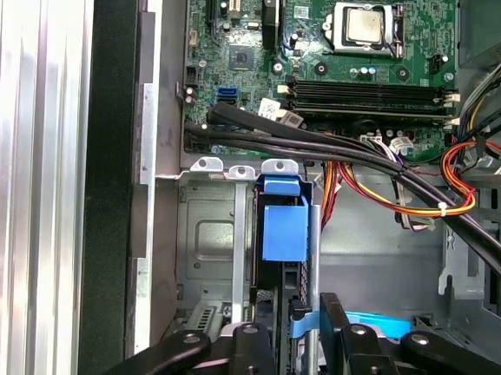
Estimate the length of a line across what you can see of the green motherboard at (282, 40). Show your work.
Real size ≈ 24.8 cm
Endpoints: (186, 40), (456, 40)
Size in the image = 456 - 186 = 270 px
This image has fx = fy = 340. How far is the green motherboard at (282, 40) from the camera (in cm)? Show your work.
Distance from the camera = focal length * real size / size in the image = 340 * 24.8 / 270 = 31.2 cm
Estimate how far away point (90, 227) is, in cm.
14.1
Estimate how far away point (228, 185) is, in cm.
31.2
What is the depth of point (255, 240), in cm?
16.5
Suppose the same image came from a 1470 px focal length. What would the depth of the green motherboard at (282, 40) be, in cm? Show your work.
Distance from the camera = focal length * real size / size in the image = 1470 * 24.8 / 270 = 135.0 cm
